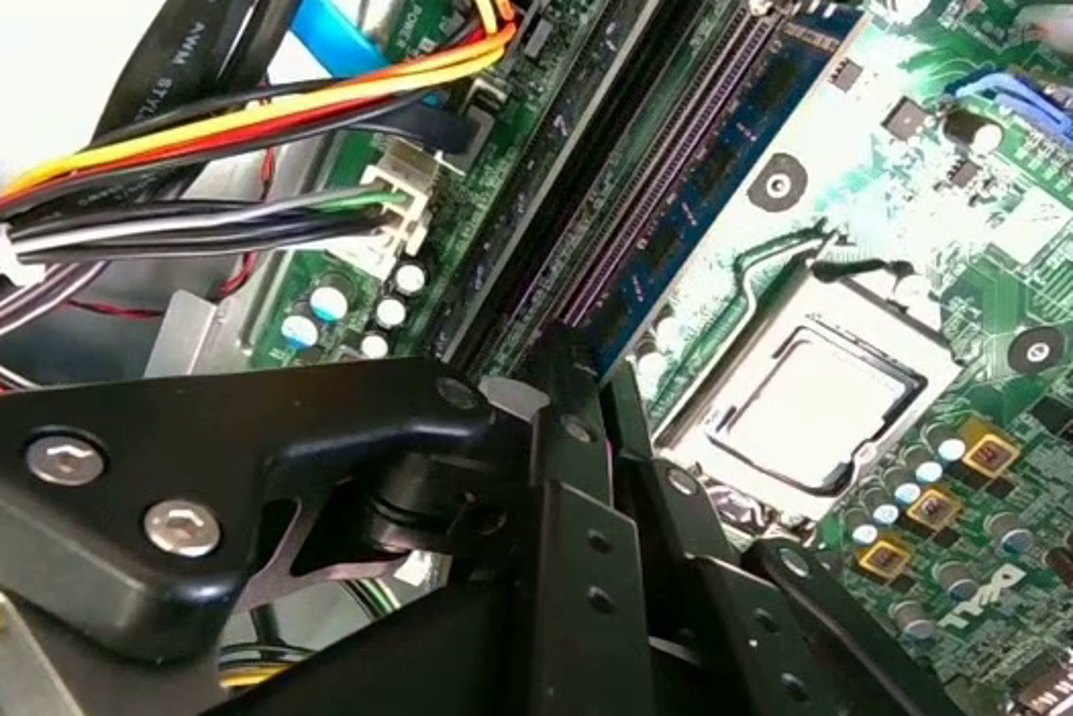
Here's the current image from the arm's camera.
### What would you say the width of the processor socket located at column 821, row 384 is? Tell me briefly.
Looks like 5.5 centimeters.

